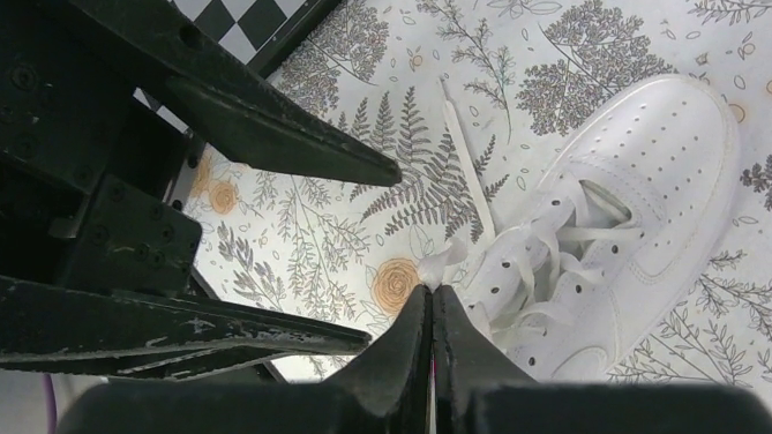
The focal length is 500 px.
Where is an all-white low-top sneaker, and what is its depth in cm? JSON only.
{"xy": [579, 277], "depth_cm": 22.3}
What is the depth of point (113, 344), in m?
0.128
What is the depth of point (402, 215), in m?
0.348
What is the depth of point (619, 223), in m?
0.233
